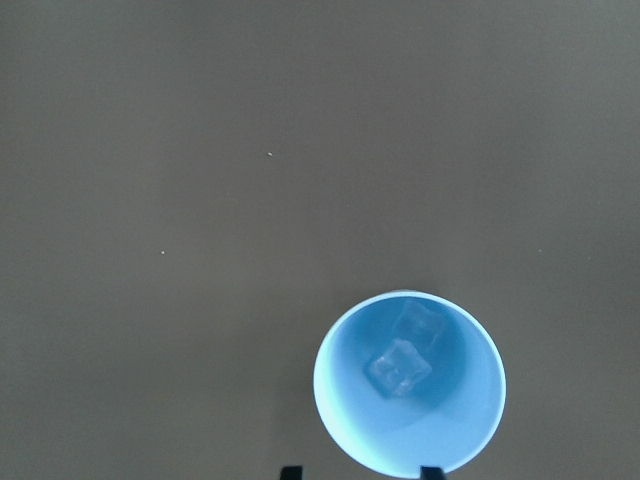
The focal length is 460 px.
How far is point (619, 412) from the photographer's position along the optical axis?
0.246 metres

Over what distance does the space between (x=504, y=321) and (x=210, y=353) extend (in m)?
0.176

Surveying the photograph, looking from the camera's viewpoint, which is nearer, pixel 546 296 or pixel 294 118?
pixel 546 296

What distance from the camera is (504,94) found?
0.254 metres

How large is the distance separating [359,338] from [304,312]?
3.8 cm

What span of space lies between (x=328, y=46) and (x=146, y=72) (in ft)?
0.386

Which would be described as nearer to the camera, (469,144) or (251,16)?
(469,144)

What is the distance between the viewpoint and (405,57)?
0.263 metres

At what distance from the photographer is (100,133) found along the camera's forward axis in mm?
301

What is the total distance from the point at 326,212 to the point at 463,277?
0.087m

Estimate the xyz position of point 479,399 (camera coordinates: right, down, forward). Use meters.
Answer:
(0.070, 0.071, 0.205)

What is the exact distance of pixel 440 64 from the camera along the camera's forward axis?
0.852ft

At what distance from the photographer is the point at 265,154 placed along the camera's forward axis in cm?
28.0

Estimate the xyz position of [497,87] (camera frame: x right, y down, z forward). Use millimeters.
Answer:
(97, -83, 254)

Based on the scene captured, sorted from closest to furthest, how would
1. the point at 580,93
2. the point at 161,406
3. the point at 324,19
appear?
the point at 580,93 → the point at 324,19 → the point at 161,406

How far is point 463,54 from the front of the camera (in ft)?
0.844

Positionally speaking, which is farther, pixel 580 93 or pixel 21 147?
pixel 21 147

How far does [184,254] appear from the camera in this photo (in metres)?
0.291

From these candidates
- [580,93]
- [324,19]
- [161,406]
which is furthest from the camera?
[161,406]

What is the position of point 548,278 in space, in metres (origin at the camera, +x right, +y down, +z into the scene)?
(0.124, 0.022, 0.252)

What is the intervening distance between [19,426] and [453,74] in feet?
1.194

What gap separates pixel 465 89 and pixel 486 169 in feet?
0.151

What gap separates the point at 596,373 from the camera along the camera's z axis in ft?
0.814
